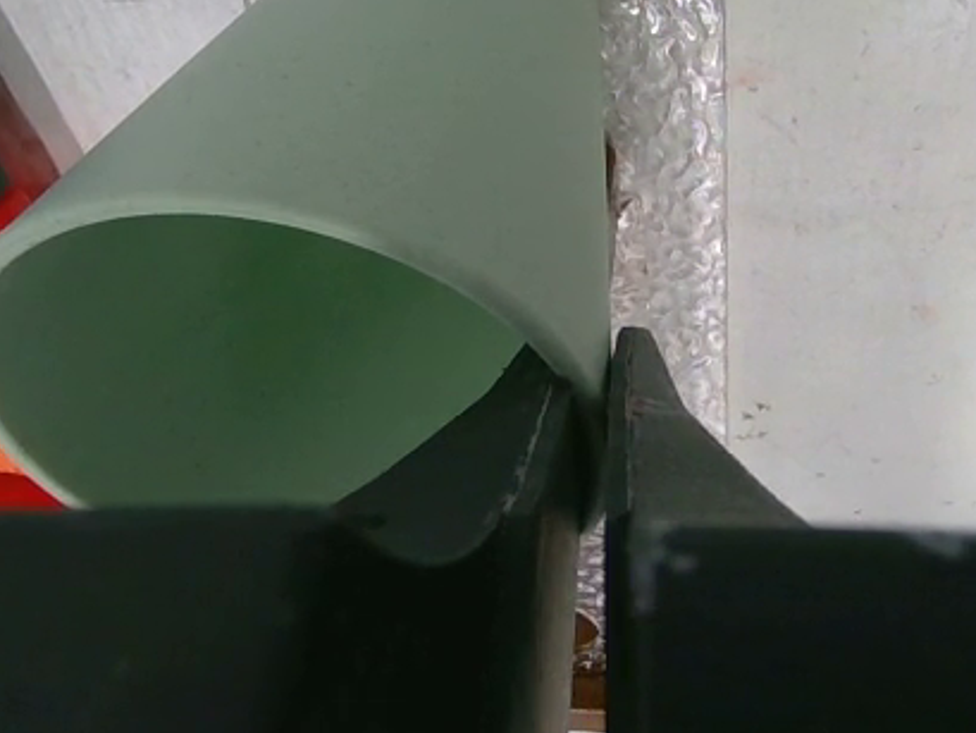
- range to the pale green cup at (349, 177) from gripper tips (inches): 2.3
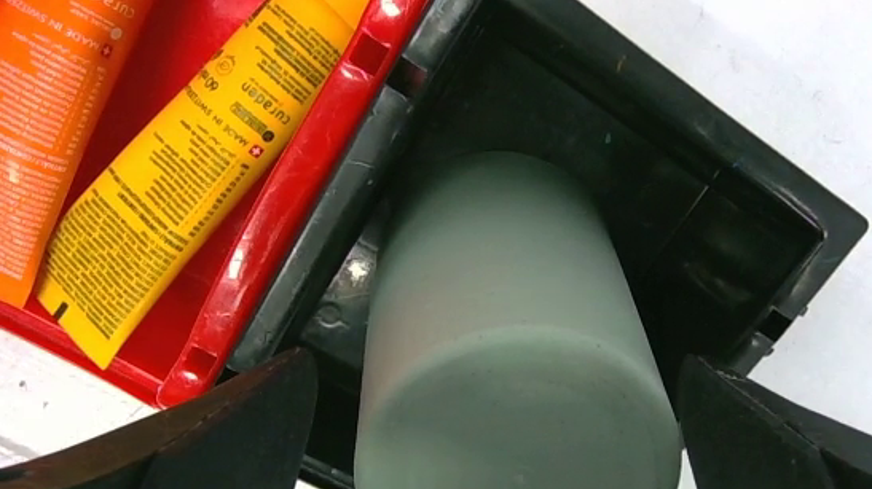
- range to the orange tube at (72, 51) from gripper tips (inches): 5.7
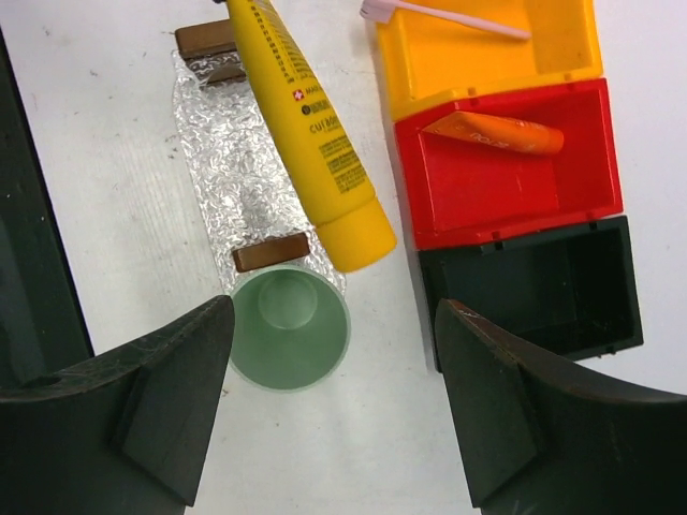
- range to the empty black bin at (537, 283) from gripper tips (inches): 14.2
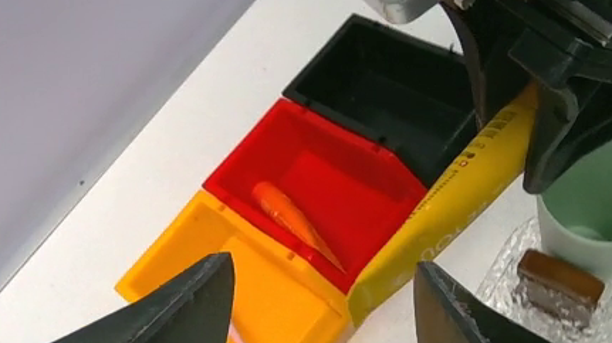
- range to the red bin at (350, 166) from gripper tips (inches): 16.3
